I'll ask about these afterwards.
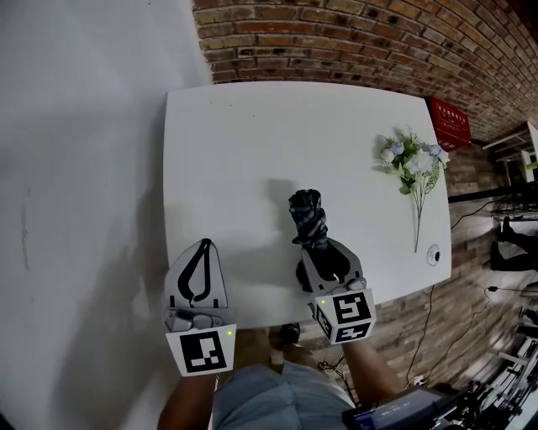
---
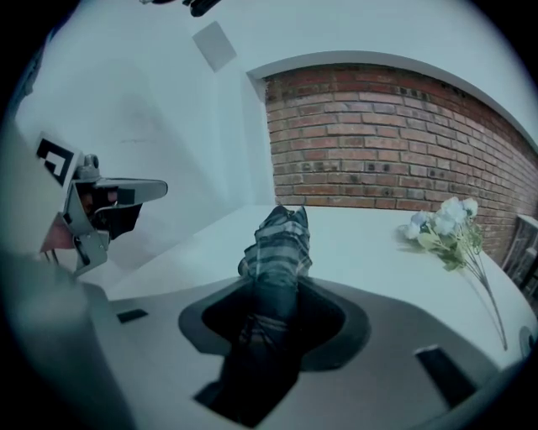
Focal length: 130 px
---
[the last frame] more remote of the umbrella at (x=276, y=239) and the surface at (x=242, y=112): surface at (x=242, y=112)
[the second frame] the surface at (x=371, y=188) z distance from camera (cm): 53
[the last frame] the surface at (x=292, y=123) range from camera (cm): 57
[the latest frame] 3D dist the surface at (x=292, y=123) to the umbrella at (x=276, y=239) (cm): 68
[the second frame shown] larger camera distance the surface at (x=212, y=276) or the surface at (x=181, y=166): surface at (x=181, y=166)
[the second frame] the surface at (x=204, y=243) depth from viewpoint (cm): 30
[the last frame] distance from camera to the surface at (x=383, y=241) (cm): 22
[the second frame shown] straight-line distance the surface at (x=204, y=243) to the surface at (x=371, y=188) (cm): 75
